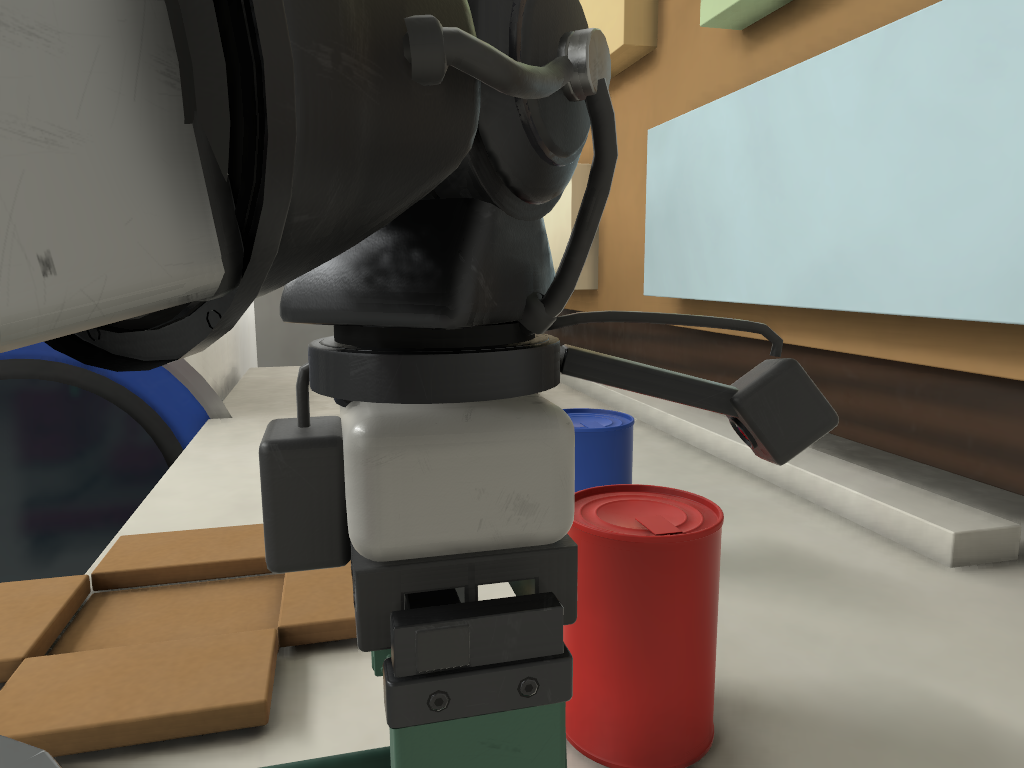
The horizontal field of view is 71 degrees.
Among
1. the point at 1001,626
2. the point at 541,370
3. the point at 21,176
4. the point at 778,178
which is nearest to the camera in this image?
the point at 21,176

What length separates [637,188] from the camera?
1.265 metres

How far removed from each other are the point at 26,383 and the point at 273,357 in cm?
277.6

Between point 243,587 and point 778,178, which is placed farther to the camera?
point 778,178

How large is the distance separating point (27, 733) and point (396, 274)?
0.336 m

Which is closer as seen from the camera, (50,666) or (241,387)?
(50,666)

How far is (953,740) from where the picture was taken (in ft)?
1.204

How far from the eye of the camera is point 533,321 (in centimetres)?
18.1

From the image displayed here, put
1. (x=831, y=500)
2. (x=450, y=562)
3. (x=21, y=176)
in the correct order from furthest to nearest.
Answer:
(x=831, y=500) → (x=450, y=562) → (x=21, y=176)

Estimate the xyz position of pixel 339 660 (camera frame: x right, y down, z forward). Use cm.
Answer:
(-10.8, 17.2, 44.5)

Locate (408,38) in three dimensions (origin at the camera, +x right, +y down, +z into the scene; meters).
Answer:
(-0.017, -0.057, 0.117)

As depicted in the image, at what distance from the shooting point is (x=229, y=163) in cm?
9.8

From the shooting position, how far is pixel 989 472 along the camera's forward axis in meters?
0.631

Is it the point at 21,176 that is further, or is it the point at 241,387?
the point at 241,387

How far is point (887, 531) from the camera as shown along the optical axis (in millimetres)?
644

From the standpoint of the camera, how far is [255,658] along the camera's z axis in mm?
412

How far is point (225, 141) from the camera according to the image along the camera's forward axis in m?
0.093

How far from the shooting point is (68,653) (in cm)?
41.8

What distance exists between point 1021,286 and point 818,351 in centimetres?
33.7

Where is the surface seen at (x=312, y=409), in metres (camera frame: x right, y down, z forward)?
(-0.350, 0.045, 1.252)

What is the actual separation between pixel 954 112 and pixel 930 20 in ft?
0.274

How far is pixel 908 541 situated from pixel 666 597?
15.78 inches

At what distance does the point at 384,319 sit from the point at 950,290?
1.819 ft
